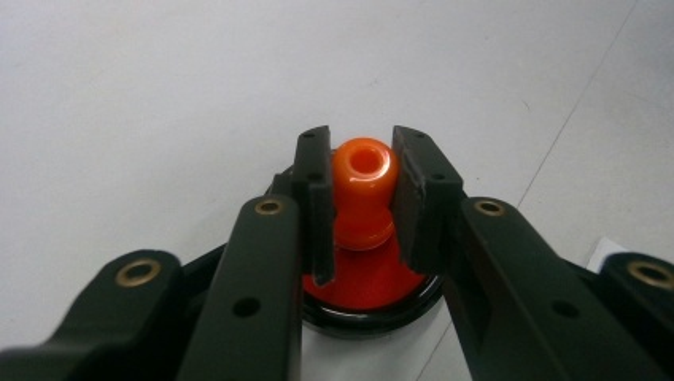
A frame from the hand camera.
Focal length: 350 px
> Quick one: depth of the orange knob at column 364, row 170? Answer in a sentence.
The estimated depth of the orange knob at column 364, row 170 from the camera is 3.9 in.
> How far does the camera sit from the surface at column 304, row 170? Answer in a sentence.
The surface at column 304, row 170 appears at a camera distance of 3.2 in.
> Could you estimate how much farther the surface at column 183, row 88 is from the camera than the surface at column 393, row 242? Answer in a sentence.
Behind the surface at column 393, row 242, at a greater camera distance, sits the surface at column 183, row 88, by 2.3 in.
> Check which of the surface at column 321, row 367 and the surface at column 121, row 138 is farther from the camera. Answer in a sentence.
Given the surface at column 321, row 367 and the surface at column 121, row 138, the farther one from the lens is the surface at column 121, row 138.
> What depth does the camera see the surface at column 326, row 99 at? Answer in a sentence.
The distance between the lens and the surface at column 326, row 99 is 6.5 in.
